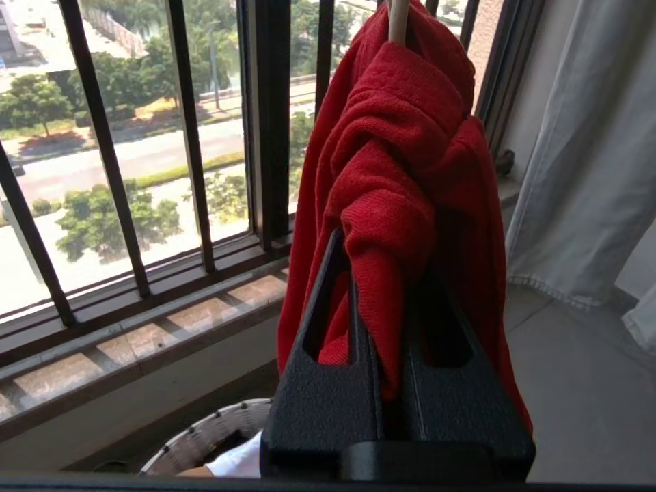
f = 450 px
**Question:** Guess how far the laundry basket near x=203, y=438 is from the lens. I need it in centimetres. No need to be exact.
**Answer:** ~63 cm.

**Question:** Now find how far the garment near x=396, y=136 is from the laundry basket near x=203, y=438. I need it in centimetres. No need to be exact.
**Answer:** ~64 cm.

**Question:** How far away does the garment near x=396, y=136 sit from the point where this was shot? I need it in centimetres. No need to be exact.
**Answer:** ~9 cm.

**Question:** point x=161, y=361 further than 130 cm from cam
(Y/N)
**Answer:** N.

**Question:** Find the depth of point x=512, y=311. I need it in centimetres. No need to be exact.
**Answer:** ~128 cm.

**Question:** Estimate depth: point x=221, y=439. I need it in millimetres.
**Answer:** ~647 mm.

